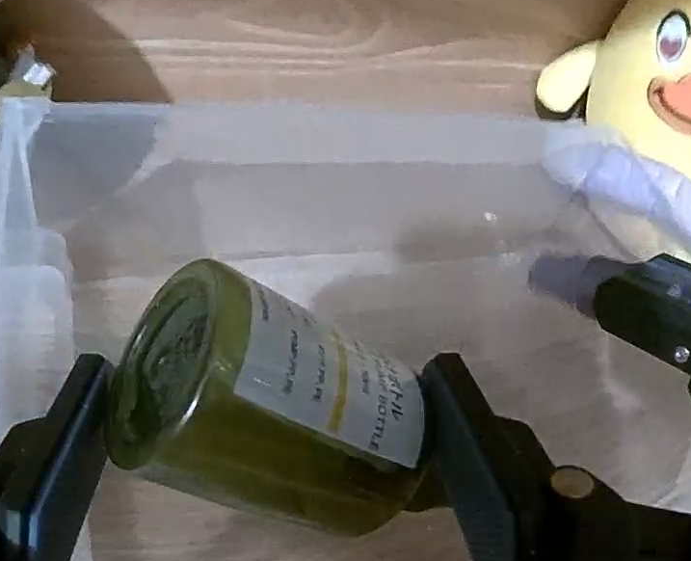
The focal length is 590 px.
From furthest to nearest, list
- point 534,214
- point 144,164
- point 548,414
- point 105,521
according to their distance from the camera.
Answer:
point 534,214, point 548,414, point 144,164, point 105,521

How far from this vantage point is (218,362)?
0.086 m

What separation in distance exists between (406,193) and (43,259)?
142 mm

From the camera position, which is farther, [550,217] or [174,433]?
[550,217]

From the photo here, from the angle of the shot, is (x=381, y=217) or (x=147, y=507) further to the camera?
(x=381, y=217)

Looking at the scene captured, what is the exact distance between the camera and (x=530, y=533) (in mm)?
72

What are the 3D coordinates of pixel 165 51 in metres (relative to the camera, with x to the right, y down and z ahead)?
(-0.083, -0.107, 0.254)

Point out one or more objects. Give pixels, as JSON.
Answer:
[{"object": "clear plastic bin", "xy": [320, 190]}, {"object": "green glass bottle", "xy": [261, 403]}]

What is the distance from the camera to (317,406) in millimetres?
93

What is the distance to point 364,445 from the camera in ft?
0.320

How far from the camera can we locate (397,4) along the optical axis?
0.903 ft

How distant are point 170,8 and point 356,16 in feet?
0.304

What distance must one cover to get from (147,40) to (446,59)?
6.45 inches

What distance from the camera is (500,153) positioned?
0.237 metres

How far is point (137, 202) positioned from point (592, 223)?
21.1 centimetres

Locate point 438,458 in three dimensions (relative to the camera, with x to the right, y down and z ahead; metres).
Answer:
(0.017, 0.033, 0.105)

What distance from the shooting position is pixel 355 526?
0.345 feet

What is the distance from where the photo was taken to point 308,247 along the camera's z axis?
249 millimetres
